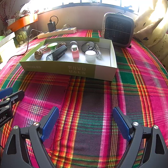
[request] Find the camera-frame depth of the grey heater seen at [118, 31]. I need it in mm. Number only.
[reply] 212
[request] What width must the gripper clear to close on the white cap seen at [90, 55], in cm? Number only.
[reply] 2.7
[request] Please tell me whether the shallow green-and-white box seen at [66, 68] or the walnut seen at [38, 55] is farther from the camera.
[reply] walnut
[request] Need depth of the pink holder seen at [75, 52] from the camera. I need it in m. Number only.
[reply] 0.189
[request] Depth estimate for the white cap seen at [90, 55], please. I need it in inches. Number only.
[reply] 7.1
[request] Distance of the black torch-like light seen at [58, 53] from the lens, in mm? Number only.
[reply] 189
